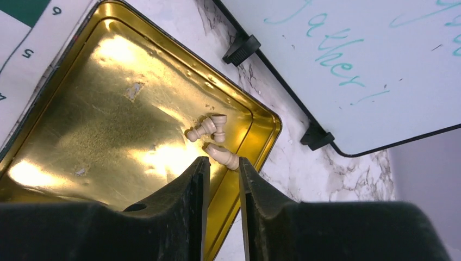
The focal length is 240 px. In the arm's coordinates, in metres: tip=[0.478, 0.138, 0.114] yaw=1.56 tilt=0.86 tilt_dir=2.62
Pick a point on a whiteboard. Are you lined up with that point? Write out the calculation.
Whiteboard: pixel (363, 54)
Going straight down, the gripper lands at: (179, 139)
Gap right in the picture ≈ 0.146 m
Gap up in the picture ≈ 0.077 m
Picture right, in the arm's axes = (cos(yaw), sin(yaw)) = (cos(1.56), sin(1.56)) = (0.011, 1.000)
Picture up, in the arm's axes = (-sin(yaw), cos(yaw)) = (-1.000, 0.011)
Move = gap right × picture right + gap up × picture up = 0.146 × (0.011, 1.000) + 0.077 × (-1.000, 0.011) = (-0.075, 0.147) m
Target = tip + move = (0.478, 0.138) + (-0.075, 0.147) = (0.403, 0.285) m
Length of the move = √((-0.075)² + 0.147²) = 0.165 m
Lined up (within 0.02 m)? 0.165 ≥ 0.02, so no
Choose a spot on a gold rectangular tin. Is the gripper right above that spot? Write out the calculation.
Gold rectangular tin: pixel (101, 148)
Going straight down, the gripper lands at: (179, 139)
Gap right in the picture ≈ -0.068 m
Gap up in the picture ≈ -0.002 m
Picture right, in the arm's axes = (cos(yaw), sin(yaw)) = (cos(1.56), sin(1.56)) = (0.011, 1.000)
Picture up, in the arm's axes = (-sin(yaw), cos(yaw)) = (-1.000, 0.011)
Move = gap right × picture right + gap up × picture up = -0.068 × (0.011, 1.000) + (-0.002) × (-1.000, 0.011) = (0.001, -0.068) m
Target = tip + move = (0.478, 0.138) + (0.001, -0.068) = (0.479, 0.070) m
Length of the move = √(0.001² + (-0.068)²) = 0.068 m
Lined up (within 0.02 m)? 0.068 ≥ 0.02, so no
